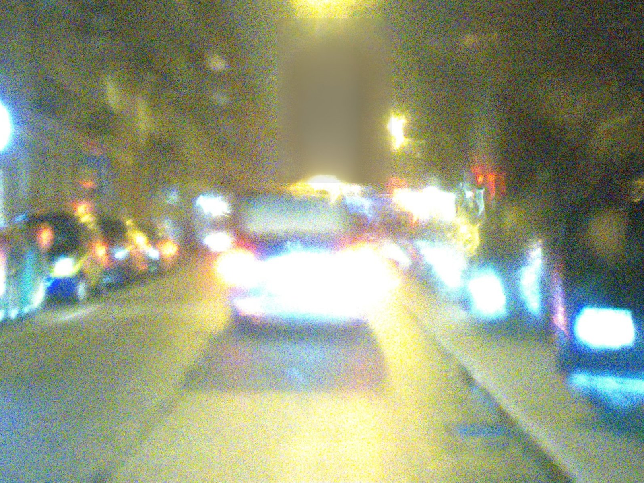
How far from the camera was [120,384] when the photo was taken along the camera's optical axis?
12.9 metres

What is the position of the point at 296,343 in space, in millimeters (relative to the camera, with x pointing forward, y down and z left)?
(17645, 1289, 325)

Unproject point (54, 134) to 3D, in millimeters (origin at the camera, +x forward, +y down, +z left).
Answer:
(40230, -3107, 7792)

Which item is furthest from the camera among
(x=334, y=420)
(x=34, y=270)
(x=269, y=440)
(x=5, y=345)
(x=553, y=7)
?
(x=553, y=7)

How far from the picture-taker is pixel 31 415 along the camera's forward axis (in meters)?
11.1

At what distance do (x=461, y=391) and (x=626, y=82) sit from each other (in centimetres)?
742

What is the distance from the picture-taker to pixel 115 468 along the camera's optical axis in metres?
8.77

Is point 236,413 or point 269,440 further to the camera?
point 236,413

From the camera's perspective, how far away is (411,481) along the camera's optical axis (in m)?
8.45

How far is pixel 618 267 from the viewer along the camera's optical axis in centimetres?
967

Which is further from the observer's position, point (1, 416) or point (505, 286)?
point (505, 286)

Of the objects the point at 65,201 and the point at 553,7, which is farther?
the point at 65,201

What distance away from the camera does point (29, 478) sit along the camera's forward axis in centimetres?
838

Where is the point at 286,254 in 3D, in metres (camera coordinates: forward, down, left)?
(17.68, 0.16, 0.46)

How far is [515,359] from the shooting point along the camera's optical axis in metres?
15.0

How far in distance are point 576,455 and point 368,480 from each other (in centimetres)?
170

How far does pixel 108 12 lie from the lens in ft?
160

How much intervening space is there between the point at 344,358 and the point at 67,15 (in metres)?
28.9

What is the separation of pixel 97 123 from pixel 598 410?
40.4 meters

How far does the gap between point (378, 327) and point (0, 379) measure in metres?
5.66

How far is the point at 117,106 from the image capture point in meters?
52.6

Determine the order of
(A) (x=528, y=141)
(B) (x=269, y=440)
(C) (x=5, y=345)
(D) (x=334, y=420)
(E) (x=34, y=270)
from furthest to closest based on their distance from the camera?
(A) (x=528, y=141) → (E) (x=34, y=270) → (C) (x=5, y=345) → (D) (x=334, y=420) → (B) (x=269, y=440)

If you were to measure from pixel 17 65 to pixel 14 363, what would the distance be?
75.8 ft
